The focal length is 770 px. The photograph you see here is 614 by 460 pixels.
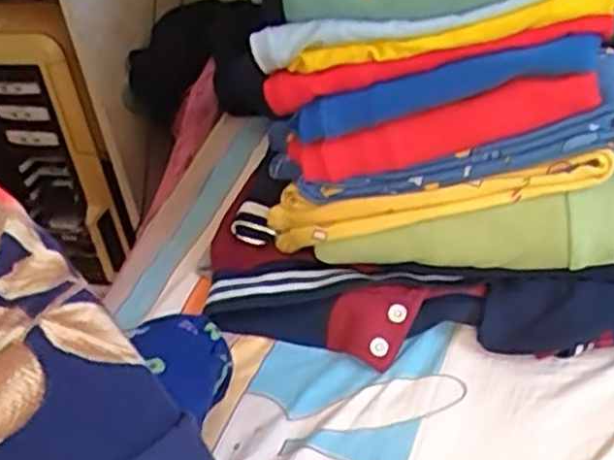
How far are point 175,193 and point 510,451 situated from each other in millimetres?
516

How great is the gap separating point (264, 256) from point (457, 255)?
17.3cm

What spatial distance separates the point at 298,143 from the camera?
1.991 ft

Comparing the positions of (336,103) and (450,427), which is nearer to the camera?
(450,427)

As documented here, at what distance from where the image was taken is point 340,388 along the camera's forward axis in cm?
57.6

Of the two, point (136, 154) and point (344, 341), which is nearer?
point (344, 341)

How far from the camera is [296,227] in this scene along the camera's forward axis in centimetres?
63.7

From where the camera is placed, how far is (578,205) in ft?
1.82

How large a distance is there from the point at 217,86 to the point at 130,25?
18.0 centimetres

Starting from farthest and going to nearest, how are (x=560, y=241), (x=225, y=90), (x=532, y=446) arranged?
(x=225, y=90) → (x=560, y=241) → (x=532, y=446)

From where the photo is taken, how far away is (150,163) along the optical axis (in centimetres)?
110.3

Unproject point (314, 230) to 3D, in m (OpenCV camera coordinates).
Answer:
(0.007, 0.000, 0.625)

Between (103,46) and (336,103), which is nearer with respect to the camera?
(336,103)

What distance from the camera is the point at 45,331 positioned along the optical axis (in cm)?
24.8

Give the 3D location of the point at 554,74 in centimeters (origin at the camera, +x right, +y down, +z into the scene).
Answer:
(18.4, -11.6, 55.7)

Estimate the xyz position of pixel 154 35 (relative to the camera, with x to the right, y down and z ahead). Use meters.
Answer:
(-0.219, -0.281, 1.127)

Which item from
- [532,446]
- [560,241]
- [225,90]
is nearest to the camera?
[532,446]

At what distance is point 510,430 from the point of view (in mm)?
522

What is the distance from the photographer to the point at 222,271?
67.4cm

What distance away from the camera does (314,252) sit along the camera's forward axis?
0.63m

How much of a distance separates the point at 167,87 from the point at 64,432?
0.91 meters

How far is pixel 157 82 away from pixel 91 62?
0.09 meters
